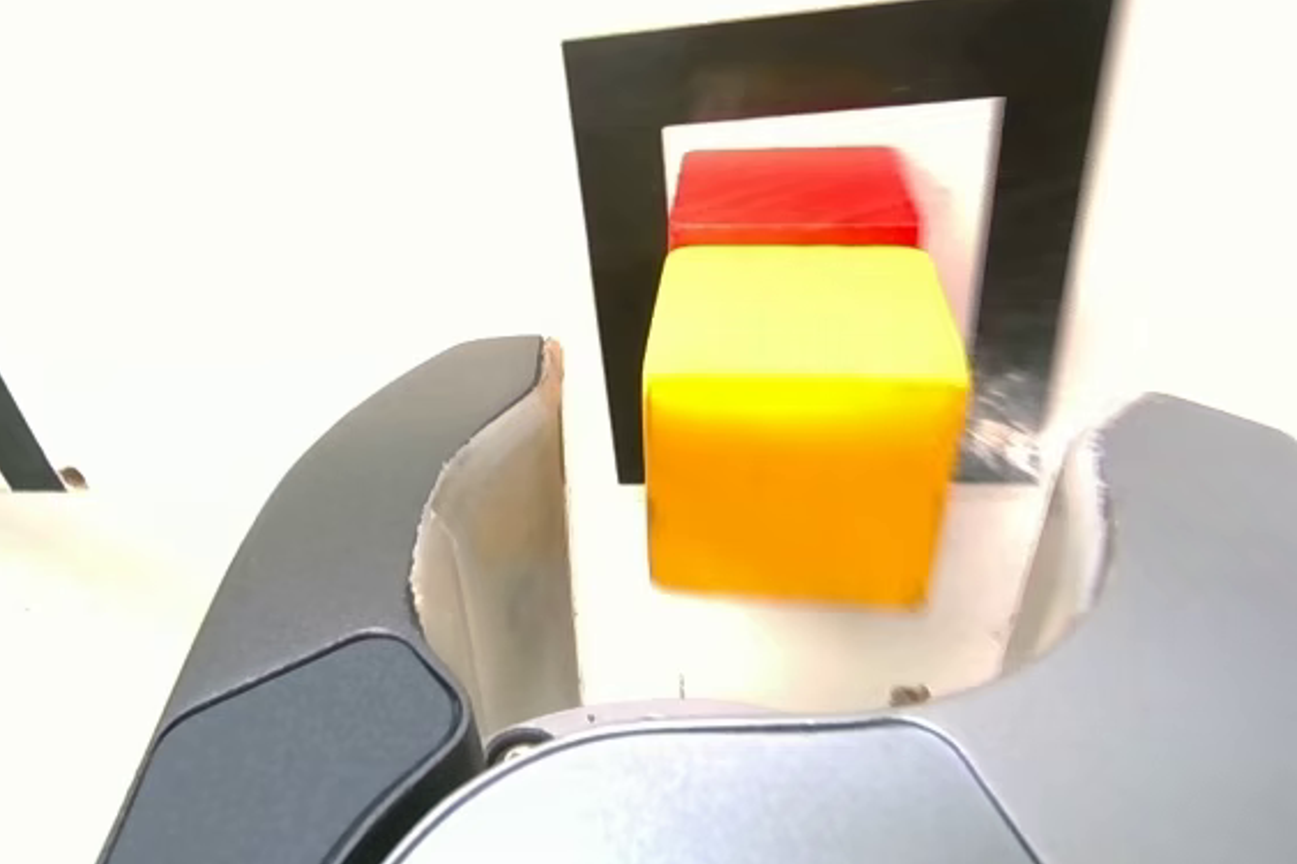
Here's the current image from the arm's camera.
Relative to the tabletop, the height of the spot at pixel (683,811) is 14.7 centimeters.
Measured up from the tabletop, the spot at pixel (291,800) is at 14.8 centimeters.
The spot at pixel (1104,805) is 14.4 centimeters above the tabletop.
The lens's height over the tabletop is 18.1 centimeters.
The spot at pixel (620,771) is 14.5 centimeters above the tabletop.
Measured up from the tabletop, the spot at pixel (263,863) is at 15.3 centimeters.
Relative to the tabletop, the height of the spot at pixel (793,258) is 4.6 centimeters.
